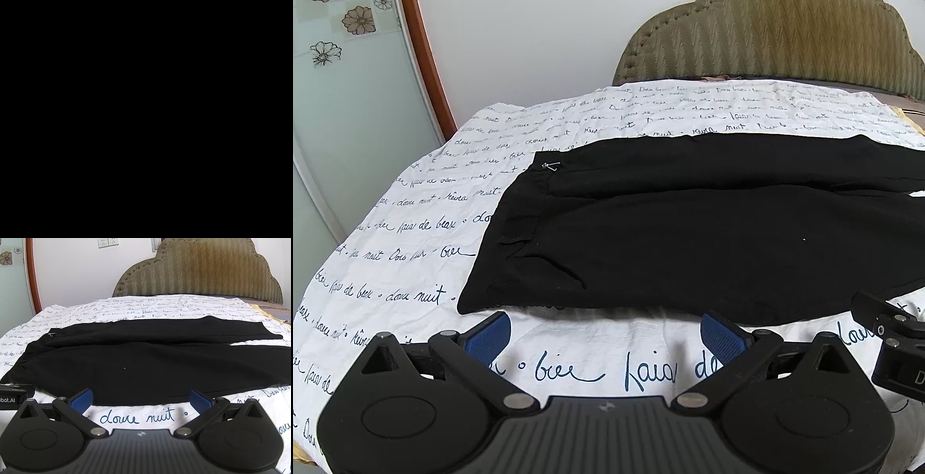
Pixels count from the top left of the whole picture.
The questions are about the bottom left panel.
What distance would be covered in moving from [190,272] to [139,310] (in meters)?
0.864

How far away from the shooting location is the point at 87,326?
399mm

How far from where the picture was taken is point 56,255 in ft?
2.900

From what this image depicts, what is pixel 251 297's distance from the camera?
118.6 cm

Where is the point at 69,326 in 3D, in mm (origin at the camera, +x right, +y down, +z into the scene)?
(-248, -96, 422)

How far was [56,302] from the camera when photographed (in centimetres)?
111.1

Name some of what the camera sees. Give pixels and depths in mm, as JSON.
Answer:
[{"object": "olive padded headboard", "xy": [200, 269], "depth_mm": 1036}]

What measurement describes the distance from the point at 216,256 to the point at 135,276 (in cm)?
78.0

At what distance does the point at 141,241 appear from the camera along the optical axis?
93.0cm

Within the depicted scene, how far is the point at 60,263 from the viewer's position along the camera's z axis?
36.85 inches

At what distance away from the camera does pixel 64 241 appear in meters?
0.831

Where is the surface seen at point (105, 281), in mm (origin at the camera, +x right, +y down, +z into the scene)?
(-330, -623, 1073)

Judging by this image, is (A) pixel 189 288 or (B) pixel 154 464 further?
(A) pixel 189 288

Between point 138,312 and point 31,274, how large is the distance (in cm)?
130.6

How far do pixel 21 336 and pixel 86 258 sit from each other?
0.929 m

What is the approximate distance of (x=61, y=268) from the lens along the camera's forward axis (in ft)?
3.153

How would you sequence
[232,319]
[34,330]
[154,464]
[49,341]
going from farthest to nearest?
[34,330]
[232,319]
[49,341]
[154,464]

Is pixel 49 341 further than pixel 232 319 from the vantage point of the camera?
No
